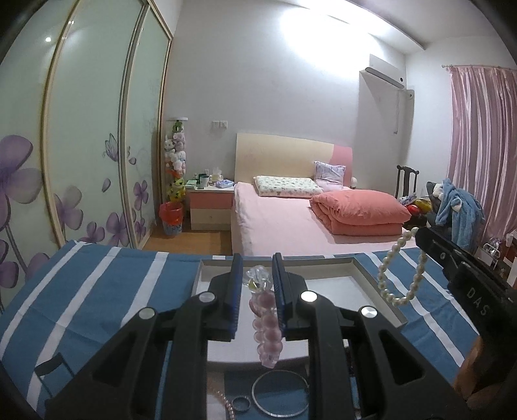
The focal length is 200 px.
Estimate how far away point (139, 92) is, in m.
1.226
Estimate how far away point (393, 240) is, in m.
1.204
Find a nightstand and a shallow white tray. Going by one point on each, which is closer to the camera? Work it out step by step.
Nightstand: pixel (210, 203), depth ≈ 194.2 cm
Shallow white tray: pixel (342, 280), depth ≈ 36.4 cm
Depths: 36.4 < 194.2
Closer: shallow white tray
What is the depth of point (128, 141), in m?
1.232
